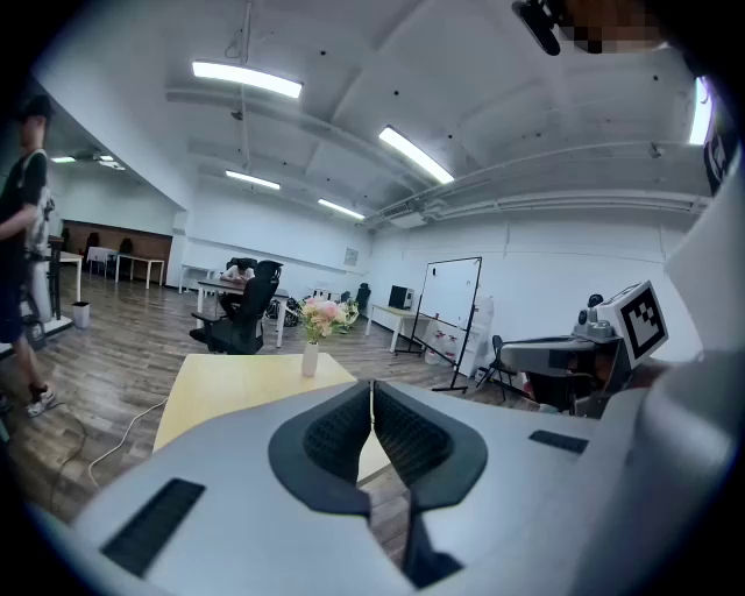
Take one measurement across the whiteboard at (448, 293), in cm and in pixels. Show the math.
Real span ≈ 98.4 cm
Endpoints: (442, 322), (455, 261)
Span in the image = √((455 − 442)² + (322 − 261)²) = 62 px
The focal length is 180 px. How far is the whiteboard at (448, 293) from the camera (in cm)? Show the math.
Depth = focal length × real span / span in the image = 180 × 98.4 / 62 = 285.7 cm
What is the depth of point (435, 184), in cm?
362.4
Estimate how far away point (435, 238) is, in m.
4.443
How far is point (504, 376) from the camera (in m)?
2.527
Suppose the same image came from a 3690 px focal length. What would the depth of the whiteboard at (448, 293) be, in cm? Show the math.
Depth = focal length × real span / span in the image = 3690 × 98.4 / 62 = 5856.4 cm
